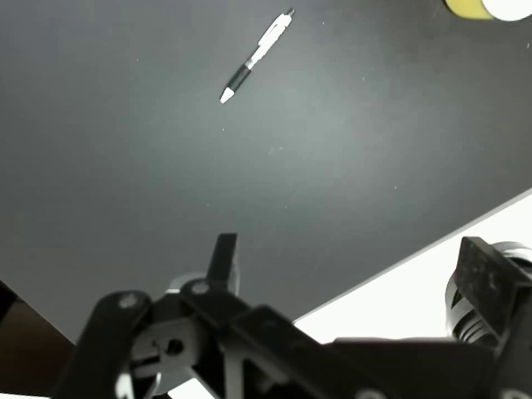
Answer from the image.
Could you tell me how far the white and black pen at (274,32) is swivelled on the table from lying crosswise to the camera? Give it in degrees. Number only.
49
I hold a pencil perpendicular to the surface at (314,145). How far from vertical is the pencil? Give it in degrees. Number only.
0
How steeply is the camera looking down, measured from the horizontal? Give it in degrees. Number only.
64
